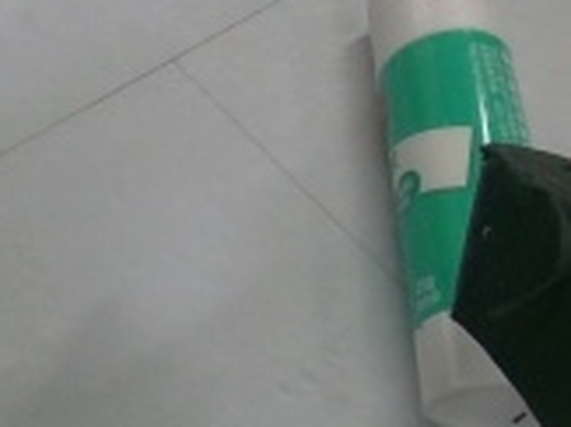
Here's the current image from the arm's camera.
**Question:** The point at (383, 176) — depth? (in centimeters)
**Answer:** 16.6 centimeters or so.

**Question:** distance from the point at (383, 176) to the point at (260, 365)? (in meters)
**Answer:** That's roughly 0.051 meters.

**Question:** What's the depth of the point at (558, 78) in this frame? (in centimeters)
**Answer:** Around 19.0 centimeters.

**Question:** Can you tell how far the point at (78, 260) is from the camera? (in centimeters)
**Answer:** About 14.0 centimeters from the camera.

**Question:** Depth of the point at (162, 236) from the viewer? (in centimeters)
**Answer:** Looks like 14.7 centimeters.

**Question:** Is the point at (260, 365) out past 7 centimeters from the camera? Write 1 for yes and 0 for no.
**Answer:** 1

